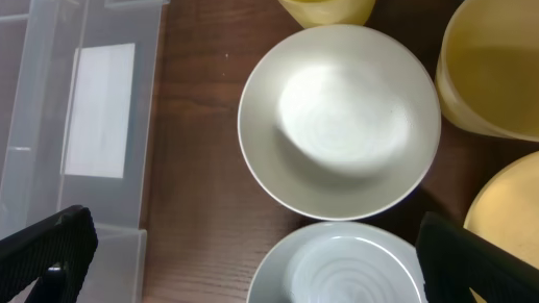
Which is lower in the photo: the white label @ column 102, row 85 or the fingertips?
The fingertips.
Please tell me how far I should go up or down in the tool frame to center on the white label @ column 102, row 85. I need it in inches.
Down: 1.5 in.
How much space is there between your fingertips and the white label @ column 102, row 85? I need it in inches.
10.7 in.
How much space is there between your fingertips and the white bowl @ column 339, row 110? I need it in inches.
6.6 in.
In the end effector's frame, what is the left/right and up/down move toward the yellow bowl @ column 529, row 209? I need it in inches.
Right: 6.5 in, then down: 2.5 in.
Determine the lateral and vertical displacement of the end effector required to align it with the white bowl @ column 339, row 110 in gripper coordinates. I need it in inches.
Right: 2.5 in, then down: 1.1 in.
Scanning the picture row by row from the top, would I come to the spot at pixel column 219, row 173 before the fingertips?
Yes.
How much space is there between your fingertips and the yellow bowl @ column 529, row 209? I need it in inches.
7.8 in.
